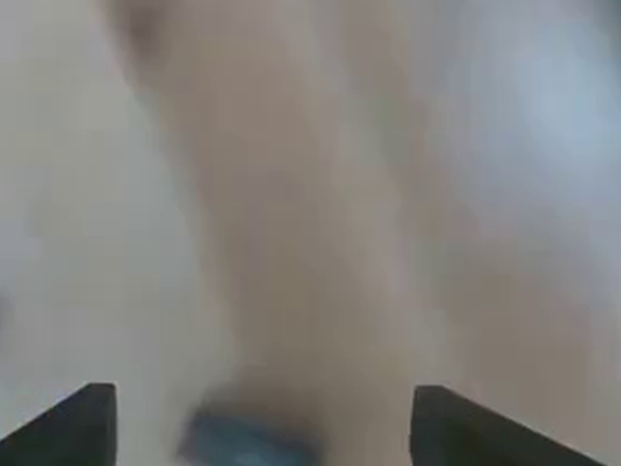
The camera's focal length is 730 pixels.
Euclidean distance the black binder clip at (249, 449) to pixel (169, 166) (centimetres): 7.5
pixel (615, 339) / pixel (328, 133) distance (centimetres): 8.0
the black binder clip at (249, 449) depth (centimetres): 18.1
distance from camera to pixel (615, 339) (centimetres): 17.5
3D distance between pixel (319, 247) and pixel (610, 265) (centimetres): 6.5
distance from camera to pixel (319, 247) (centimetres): 18.0
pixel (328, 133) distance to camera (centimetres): 17.9
